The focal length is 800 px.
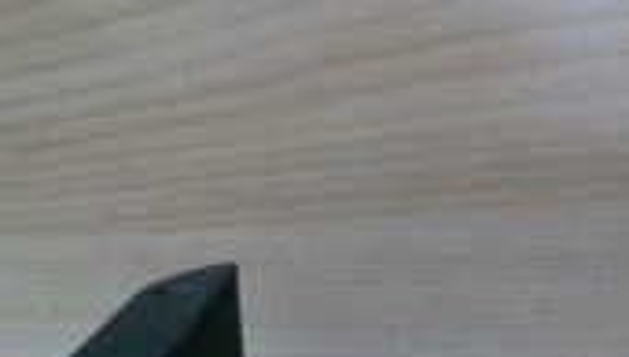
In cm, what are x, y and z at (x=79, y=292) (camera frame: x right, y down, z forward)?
(-3.9, 2.0, 14.2)

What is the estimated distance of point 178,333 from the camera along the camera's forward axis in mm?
80

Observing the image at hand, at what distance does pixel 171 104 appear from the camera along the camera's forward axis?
16.4 centimetres

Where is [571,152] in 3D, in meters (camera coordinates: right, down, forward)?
(0.043, -0.004, 0.129)

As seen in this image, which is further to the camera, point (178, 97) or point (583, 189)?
point (178, 97)

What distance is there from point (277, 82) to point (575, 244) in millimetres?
68

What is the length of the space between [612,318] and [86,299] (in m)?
0.09

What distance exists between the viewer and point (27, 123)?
173 mm

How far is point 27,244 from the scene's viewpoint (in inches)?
5.99

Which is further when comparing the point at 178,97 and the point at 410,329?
the point at 178,97

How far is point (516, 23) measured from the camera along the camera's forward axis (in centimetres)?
15.1

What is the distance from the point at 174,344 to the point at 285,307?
0.05 metres

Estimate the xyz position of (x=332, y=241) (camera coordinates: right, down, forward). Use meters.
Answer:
(0.003, 0.010, 0.133)

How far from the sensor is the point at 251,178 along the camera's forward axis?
5.77 inches

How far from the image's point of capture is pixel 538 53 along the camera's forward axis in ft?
0.48

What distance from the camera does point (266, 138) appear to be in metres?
0.15

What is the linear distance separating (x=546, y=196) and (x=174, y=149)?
7.0 cm

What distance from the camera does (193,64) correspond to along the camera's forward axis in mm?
170

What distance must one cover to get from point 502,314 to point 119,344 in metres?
0.06
